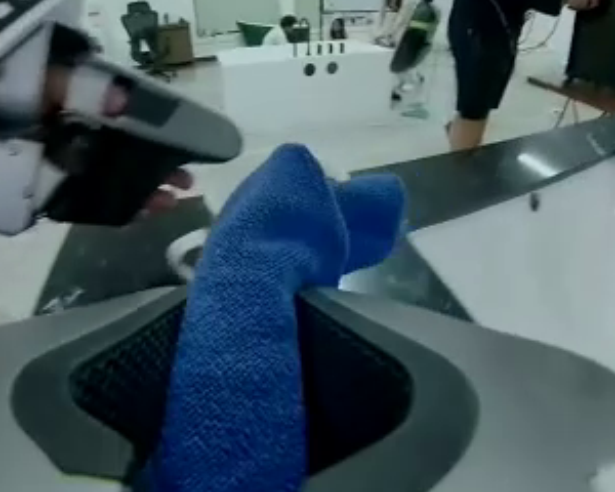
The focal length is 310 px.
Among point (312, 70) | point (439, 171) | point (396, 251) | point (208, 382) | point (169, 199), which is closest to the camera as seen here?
point (208, 382)

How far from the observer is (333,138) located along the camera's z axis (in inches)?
94.59

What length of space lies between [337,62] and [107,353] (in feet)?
8.673

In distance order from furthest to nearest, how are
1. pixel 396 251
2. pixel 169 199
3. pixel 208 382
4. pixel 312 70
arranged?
pixel 312 70 > pixel 396 251 > pixel 169 199 > pixel 208 382

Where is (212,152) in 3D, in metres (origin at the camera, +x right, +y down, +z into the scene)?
(-0.054, -0.052, 0.165)

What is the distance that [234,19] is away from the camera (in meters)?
4.152

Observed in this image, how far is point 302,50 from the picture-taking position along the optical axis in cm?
218.1

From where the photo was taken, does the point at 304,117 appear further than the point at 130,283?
Yes

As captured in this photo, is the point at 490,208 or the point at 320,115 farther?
the point at 320,115

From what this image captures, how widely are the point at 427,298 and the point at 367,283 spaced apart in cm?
4.1

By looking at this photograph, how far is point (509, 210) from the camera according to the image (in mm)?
304

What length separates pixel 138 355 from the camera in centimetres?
7.7

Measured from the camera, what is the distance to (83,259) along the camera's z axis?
0.707ft

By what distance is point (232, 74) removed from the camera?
2.098 metres

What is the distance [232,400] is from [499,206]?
1.003ft

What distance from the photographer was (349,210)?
132 millimetres

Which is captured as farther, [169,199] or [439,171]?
[439,171]

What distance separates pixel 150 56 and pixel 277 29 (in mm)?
1913

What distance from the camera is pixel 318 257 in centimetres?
11.1

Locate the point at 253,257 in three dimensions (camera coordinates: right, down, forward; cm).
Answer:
(-1.7, 0.4, 9.9)

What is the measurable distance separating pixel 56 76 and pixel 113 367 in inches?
5.44

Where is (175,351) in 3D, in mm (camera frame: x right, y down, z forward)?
(-39, 34, 93)

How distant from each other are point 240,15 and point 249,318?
223.35 inches
